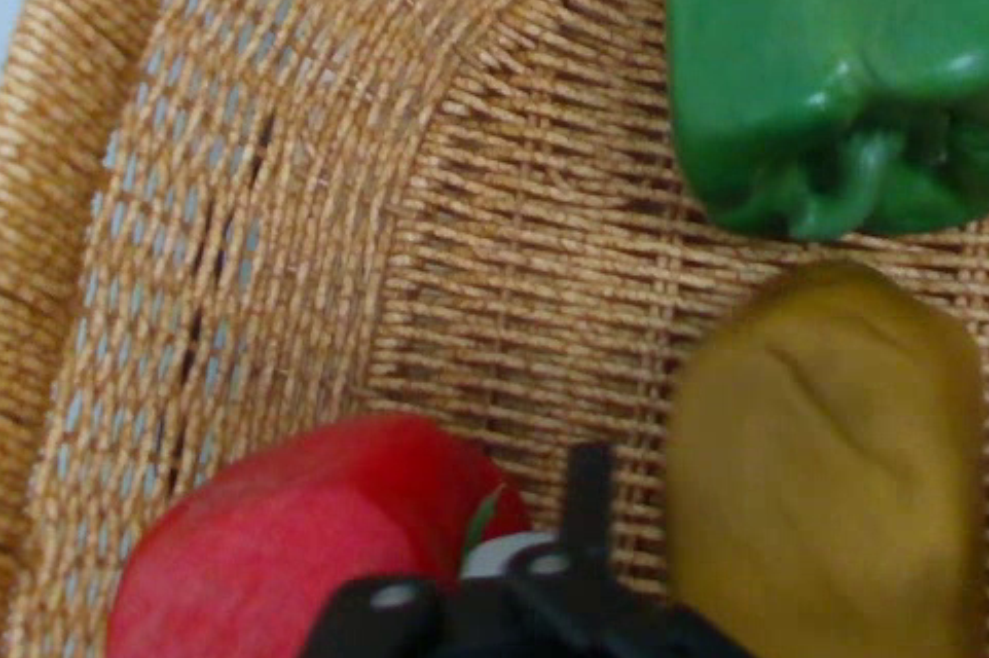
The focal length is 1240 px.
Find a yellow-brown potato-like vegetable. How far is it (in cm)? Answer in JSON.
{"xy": [829, 473], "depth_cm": 19.7}
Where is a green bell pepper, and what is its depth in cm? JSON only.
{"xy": [860, 33], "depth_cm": 19.2}
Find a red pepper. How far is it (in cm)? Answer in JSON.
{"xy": [284, 617], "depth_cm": 18.6}
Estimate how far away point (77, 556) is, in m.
0.238
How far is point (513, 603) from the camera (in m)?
0.142
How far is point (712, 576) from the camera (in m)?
0.202
